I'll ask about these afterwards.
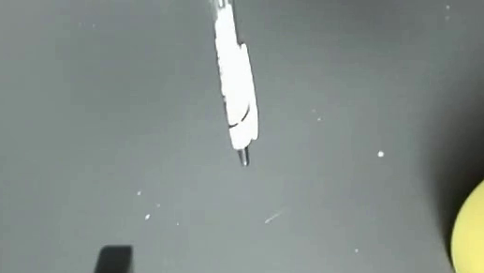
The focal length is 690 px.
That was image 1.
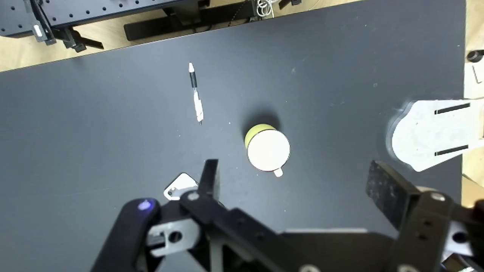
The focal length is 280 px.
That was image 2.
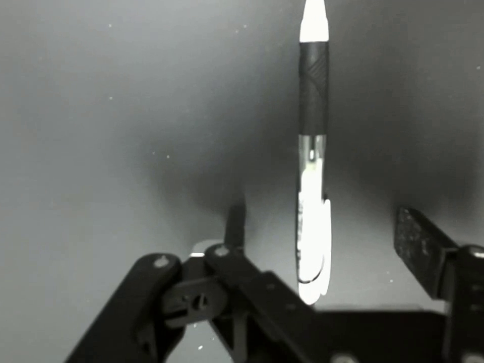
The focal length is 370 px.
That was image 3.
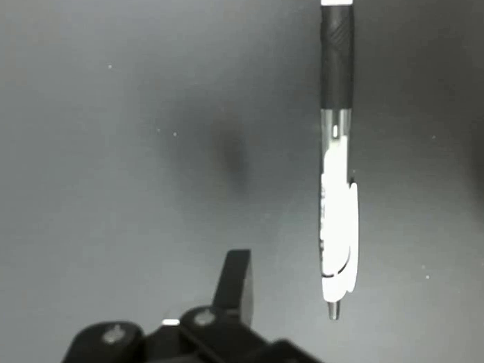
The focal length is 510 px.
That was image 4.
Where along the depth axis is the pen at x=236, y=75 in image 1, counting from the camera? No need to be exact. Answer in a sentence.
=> The depth is 13 in.
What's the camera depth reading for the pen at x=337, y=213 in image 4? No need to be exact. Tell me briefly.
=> Roughly 8 in from the viewpoint.
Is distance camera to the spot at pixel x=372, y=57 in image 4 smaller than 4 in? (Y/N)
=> N
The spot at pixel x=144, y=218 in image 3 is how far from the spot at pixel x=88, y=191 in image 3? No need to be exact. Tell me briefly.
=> roughly 1 in
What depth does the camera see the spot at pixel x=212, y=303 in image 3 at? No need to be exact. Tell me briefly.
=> 5 in, roughly.
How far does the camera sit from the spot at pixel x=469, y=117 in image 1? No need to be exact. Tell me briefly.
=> Around 14 in.
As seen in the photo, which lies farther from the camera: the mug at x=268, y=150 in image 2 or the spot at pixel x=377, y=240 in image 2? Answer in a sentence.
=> The mug at x=268, y=150 in image 2 lies farther out.
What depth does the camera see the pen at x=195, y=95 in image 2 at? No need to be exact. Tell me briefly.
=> 25 in from the camera.
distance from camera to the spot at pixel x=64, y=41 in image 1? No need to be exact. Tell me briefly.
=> About 13 in from the camera.
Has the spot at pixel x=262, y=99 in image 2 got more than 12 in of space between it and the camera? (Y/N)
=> Y
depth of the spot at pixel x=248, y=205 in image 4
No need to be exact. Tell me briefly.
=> About 8 in.
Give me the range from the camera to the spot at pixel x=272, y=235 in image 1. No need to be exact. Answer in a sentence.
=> That's 14 in.
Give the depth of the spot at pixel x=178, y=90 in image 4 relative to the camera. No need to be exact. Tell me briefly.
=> Around 8 in.
